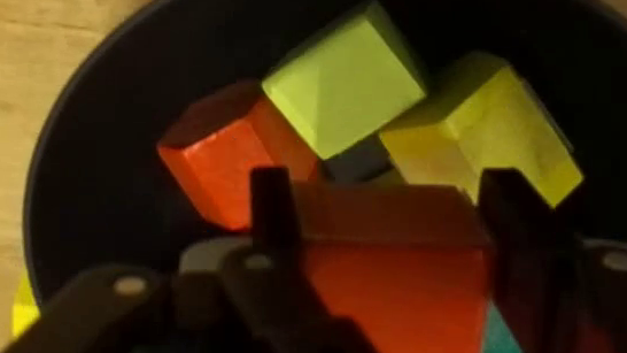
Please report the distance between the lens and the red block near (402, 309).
approximately 15.7 cm
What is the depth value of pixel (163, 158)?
approximately 23.5 cm
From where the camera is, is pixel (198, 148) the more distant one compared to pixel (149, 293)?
yes
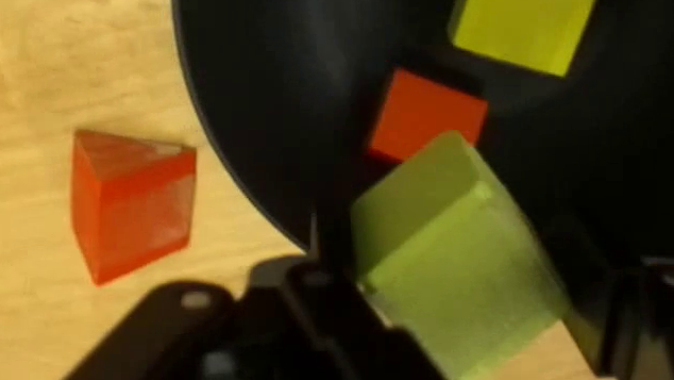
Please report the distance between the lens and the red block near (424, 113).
approximately 25.1 cm
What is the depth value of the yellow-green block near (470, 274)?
approximately 14.9 cm
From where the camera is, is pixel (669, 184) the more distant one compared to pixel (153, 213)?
no
